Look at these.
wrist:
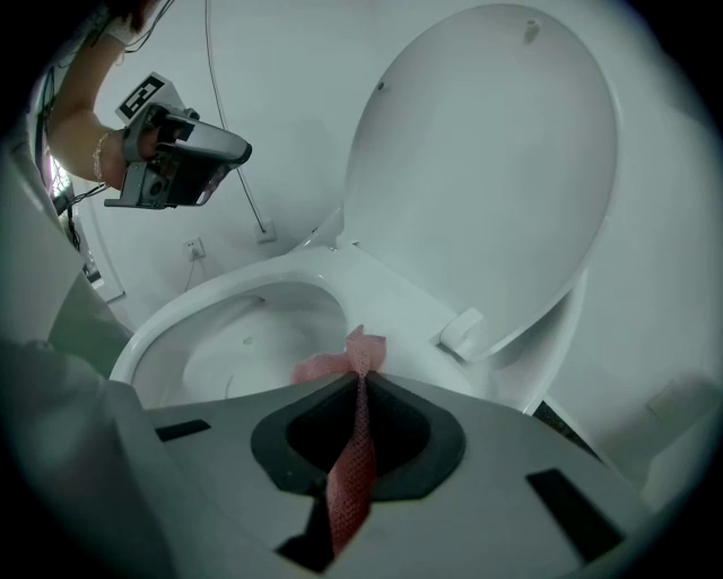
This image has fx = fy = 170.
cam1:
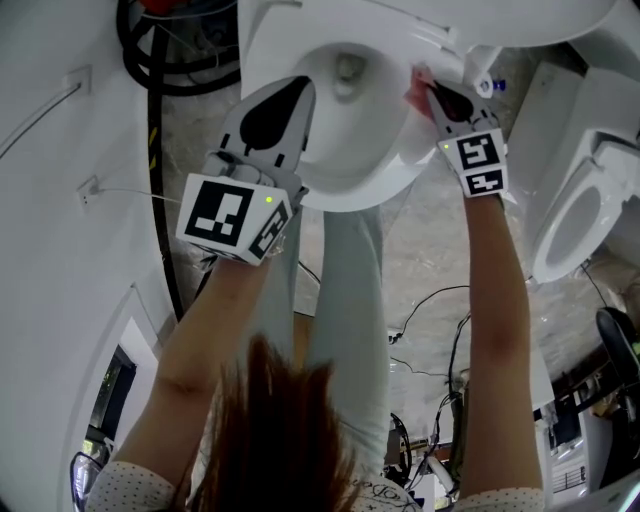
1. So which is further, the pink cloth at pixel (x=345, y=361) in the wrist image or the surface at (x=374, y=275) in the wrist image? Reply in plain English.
Between the pink cloth at pixel (x=345, y=361) in the wrist image and the surface at (x=374, y=275) in the wrist image, the one lying at greater depth is the surface at (x=374, y=275) in the wrist image.
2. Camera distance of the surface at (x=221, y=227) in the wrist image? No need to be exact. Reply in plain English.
The camera depth at the surface at (x=221, y=227) in the wrist image is 0.61 m.
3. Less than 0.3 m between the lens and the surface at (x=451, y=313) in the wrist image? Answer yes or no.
yes
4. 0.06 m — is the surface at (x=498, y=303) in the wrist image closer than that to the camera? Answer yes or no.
no
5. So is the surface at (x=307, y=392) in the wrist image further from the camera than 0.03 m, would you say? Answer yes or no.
yes
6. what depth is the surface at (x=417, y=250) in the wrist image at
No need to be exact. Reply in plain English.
The surface at (x=417, y=250) in the wrist image is at a depth of 0.20 m.
